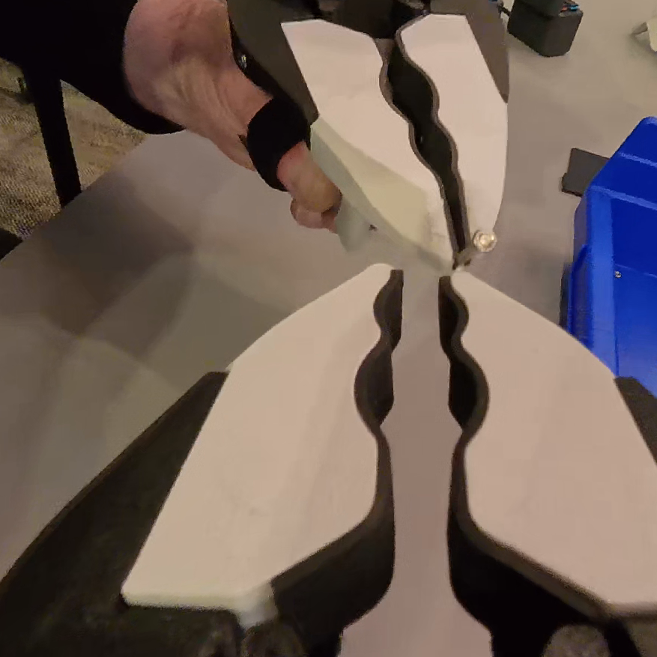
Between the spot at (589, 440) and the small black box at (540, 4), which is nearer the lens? The spot at (589, 440)
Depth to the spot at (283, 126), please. 21 centimeters
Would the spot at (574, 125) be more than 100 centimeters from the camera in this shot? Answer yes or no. No
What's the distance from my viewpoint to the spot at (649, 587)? 6 centimeters
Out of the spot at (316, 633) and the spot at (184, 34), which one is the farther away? The spot at (184, 34)
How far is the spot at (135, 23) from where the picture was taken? 29 centimeters
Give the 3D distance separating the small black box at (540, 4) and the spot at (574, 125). 18 centimeters
